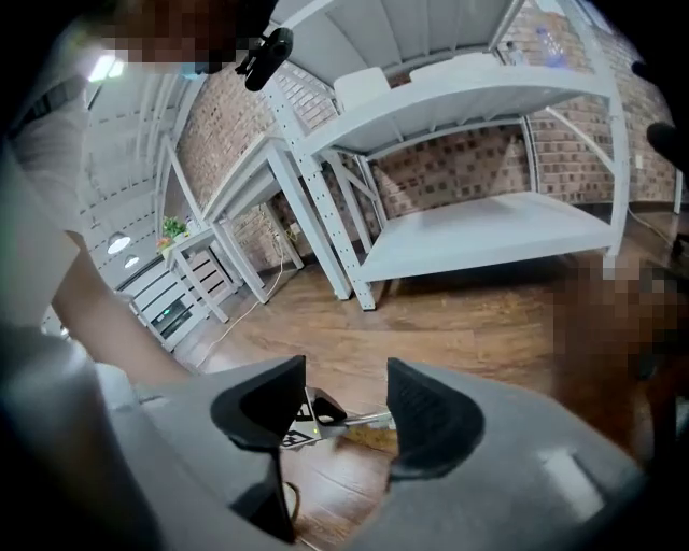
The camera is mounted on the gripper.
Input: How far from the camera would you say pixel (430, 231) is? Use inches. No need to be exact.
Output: 23in
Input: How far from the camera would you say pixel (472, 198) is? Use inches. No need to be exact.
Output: 29in
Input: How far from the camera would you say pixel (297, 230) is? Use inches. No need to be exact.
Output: 52in
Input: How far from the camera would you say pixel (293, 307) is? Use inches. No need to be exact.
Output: 36in
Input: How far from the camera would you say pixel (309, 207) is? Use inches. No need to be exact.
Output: 23in
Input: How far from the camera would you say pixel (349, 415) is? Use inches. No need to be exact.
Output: 13in
